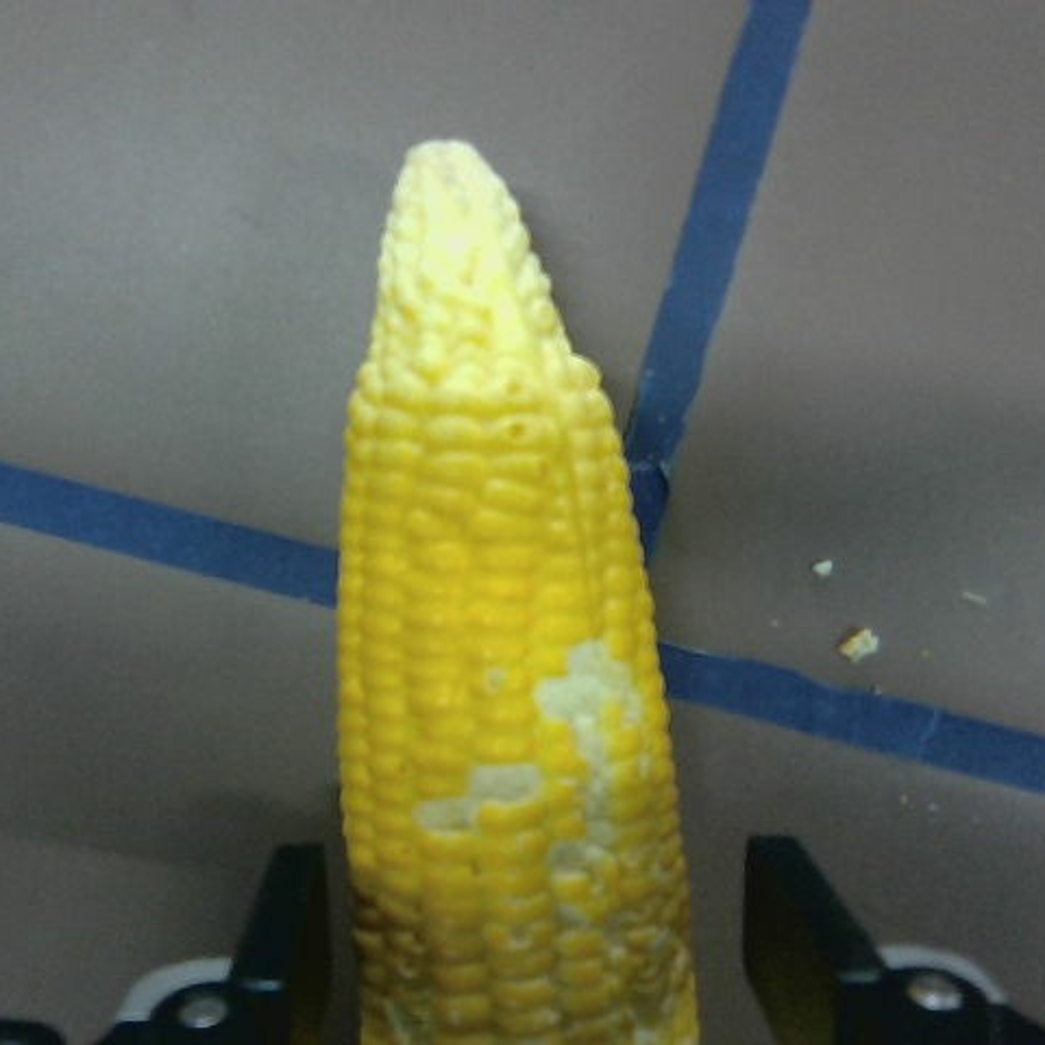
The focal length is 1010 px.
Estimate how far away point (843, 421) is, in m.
0.165
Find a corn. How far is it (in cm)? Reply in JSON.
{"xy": [512, 795], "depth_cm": 12.6}
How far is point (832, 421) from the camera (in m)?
0.165
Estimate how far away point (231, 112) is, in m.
0.161
